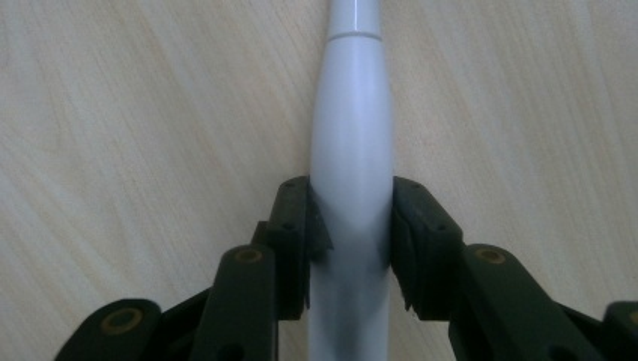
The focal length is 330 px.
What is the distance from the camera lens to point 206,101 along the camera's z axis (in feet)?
0.354

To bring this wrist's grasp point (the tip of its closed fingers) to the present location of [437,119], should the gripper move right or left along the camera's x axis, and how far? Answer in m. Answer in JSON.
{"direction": "right", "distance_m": 0.031}

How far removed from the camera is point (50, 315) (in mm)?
115

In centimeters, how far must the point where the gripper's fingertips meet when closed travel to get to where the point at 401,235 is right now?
3.3

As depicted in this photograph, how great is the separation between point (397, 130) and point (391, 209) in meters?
0.035

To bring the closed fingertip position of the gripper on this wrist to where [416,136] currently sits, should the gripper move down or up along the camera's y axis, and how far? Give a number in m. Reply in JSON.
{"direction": "up", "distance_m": 0.022}

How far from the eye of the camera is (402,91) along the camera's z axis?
0.109 meters

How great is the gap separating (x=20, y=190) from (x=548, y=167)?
0.181 metres

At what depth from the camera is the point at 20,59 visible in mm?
105

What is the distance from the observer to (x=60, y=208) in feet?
0.363

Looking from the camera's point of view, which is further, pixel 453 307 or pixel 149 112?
pixel 149 112

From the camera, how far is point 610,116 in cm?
11.2

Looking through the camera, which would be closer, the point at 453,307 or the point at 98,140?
the point at 453,307

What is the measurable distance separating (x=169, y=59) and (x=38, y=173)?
0.059 m

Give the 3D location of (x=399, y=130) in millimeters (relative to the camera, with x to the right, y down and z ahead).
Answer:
(27, -17, 111)

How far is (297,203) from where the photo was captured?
0.081 m

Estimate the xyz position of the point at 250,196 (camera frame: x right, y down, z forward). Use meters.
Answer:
(-0.023, 0.006, 0.112)

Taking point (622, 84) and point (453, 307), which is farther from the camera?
point (622, 84)

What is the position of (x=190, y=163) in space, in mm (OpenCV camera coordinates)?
(-43, -6, 110)

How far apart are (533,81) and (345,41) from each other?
73 millimetres

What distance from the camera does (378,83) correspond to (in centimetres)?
8.1

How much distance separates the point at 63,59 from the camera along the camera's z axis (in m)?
0.105

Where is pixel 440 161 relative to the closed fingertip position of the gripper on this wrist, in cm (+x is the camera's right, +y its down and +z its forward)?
(3.3, -1.3, 0.0)

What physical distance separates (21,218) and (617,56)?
20.9 cm

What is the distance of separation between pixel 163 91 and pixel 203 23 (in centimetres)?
2.6
